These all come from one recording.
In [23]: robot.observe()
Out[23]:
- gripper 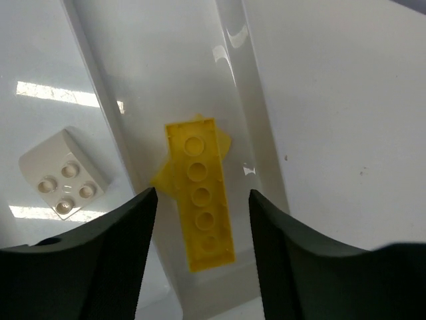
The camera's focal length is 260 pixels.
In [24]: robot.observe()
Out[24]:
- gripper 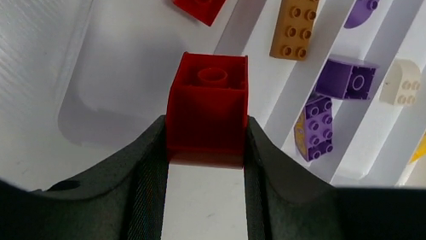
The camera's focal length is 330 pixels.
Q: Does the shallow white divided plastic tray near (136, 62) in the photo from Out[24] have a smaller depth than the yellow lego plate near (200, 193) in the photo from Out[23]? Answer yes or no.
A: No
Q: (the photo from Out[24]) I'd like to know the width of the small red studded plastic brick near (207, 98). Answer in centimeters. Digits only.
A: 3.2
